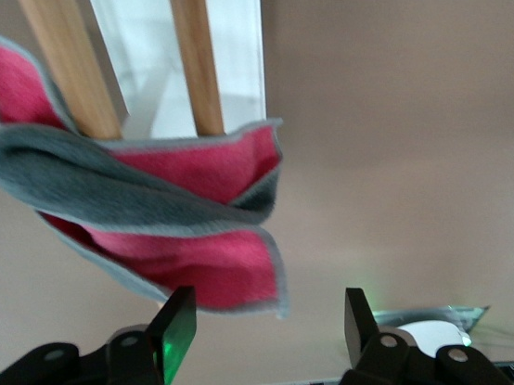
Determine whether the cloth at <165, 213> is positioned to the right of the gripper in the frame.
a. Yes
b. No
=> b
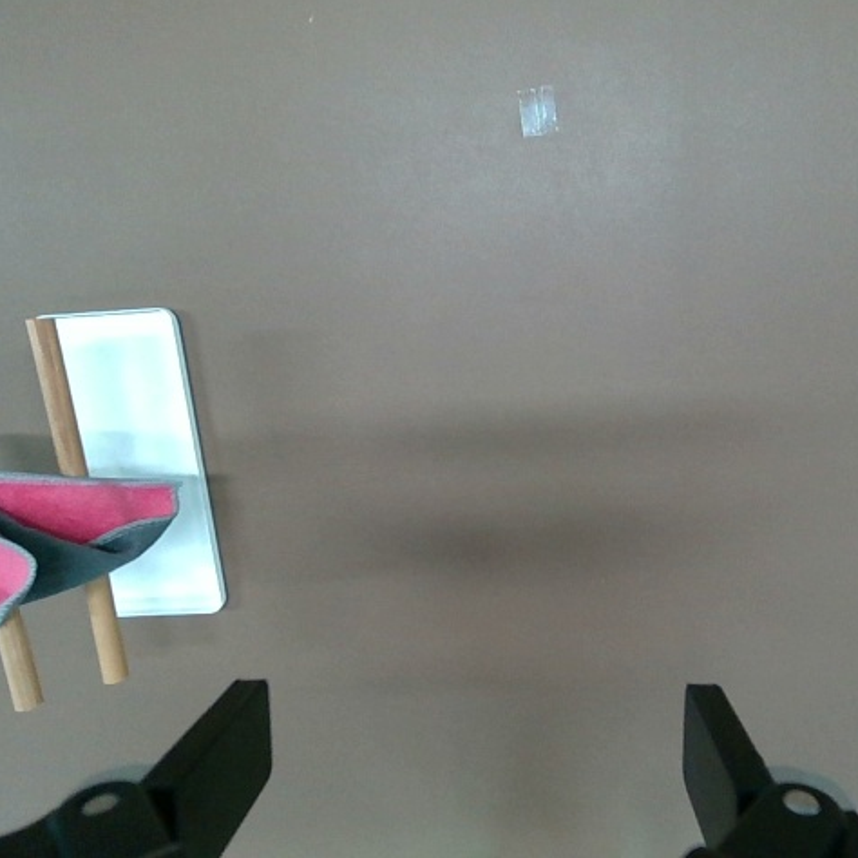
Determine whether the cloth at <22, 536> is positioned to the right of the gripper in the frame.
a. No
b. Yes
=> a
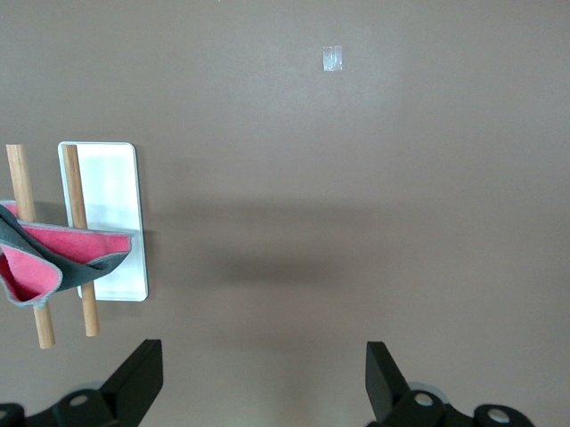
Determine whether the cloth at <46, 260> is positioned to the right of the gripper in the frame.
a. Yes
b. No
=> b
